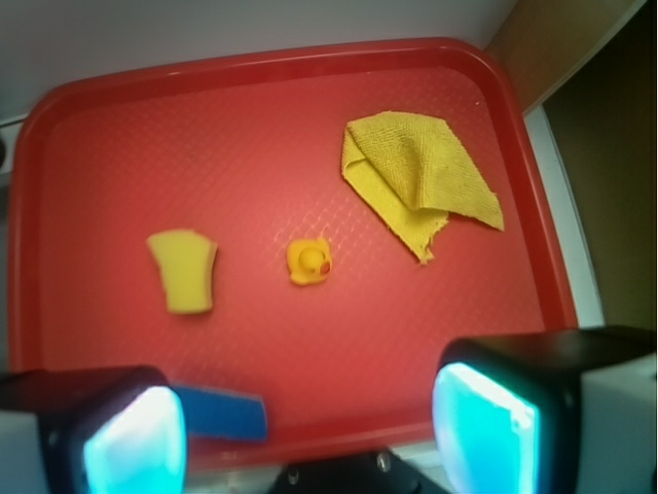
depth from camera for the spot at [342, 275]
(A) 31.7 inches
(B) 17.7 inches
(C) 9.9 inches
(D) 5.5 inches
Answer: (C)
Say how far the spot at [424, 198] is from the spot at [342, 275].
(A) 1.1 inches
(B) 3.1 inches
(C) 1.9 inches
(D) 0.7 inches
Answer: (B)
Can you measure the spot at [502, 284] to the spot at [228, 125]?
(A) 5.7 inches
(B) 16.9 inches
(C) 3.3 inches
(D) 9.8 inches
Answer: (D)
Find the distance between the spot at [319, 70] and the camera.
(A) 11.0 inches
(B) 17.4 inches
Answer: (A)
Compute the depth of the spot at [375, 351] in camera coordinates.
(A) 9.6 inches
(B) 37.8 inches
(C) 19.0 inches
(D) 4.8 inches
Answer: (A)
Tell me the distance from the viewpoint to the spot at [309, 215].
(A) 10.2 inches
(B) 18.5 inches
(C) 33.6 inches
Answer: (A)
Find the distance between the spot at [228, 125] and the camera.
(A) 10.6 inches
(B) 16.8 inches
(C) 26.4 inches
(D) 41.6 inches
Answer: (A)
